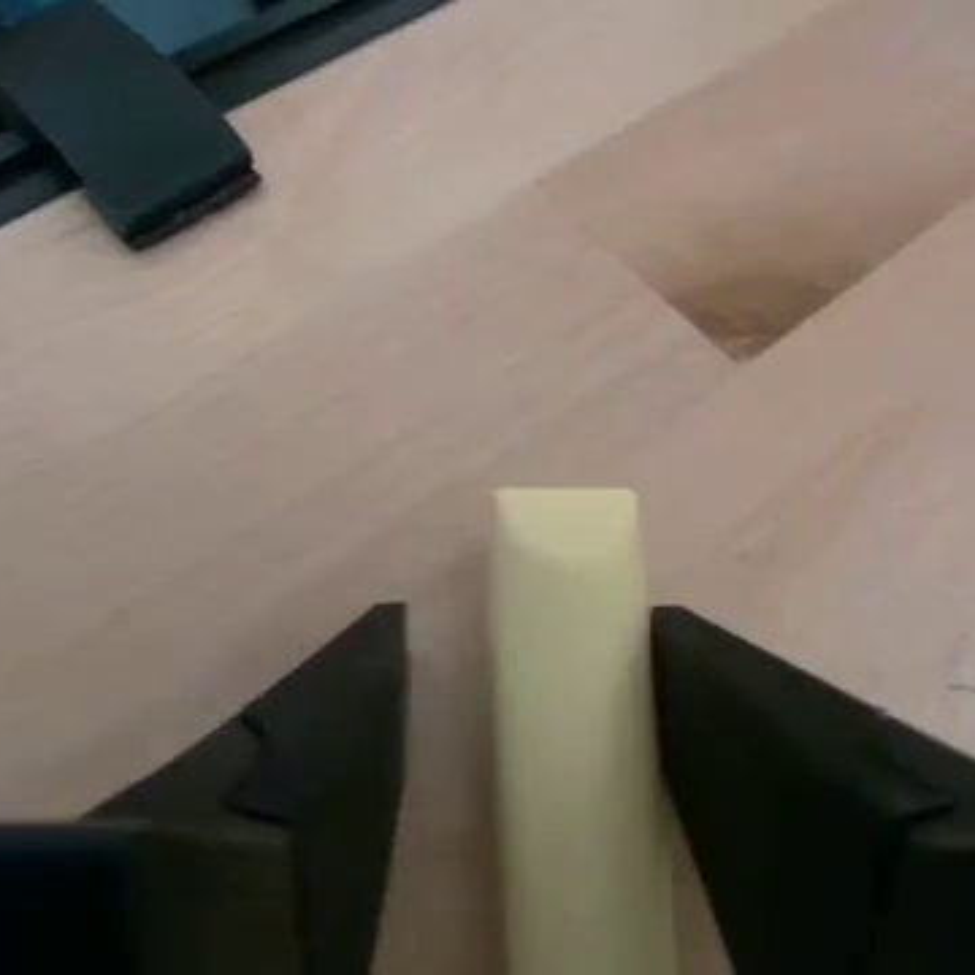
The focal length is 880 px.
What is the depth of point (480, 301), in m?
0.121
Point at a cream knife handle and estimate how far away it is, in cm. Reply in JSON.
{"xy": [570, 681], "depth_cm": 9.0}
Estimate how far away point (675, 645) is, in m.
0.093
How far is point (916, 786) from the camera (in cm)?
6.1
